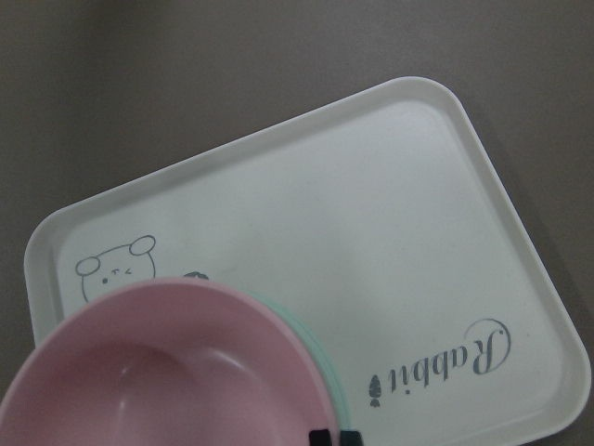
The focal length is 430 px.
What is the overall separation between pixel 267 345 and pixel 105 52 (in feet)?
0.904

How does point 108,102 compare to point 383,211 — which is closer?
point 383,211

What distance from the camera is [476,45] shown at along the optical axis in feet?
0.950

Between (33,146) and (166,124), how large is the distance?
10.8 centimetres

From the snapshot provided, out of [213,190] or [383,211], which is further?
[213,190]

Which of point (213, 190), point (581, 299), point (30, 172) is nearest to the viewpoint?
point (581, 299)

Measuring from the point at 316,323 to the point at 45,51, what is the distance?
12.13 inches

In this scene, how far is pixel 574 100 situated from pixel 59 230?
0.354 meters

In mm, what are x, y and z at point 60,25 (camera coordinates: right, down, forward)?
(-196, -162, 353)

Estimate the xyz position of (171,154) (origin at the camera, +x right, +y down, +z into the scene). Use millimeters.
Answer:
(-91, -48, 307)

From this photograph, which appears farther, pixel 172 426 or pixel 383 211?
pixel 383 211

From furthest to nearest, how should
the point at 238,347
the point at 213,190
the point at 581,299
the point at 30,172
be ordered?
the point at 30,172 > the point at 213,190 > the point at 581,299 > the point at 238,347

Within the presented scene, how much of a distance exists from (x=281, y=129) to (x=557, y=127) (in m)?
0.175

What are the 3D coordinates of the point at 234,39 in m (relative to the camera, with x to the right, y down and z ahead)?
(-0.048, -0.137, 0.322)

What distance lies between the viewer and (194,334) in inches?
8.21

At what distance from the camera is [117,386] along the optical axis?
0.210 m

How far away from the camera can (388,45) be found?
300 millimetres

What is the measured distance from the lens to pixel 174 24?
33.4 centimetres

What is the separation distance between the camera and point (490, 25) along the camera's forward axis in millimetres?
291

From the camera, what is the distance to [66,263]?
0.299 m

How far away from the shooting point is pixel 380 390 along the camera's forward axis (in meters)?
0.247

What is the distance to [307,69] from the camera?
12.05 inches

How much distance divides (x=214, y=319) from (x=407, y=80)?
195mm
